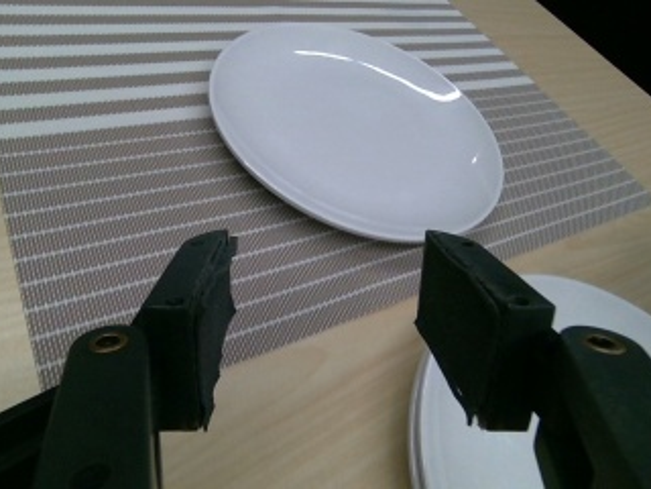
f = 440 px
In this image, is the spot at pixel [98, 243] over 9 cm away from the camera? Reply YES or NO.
YES
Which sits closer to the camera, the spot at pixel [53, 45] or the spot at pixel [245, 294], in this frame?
the spot at pixel [245, 294]
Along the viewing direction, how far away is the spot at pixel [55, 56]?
25.9 cm
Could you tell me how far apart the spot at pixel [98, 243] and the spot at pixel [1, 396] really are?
7.5 cm
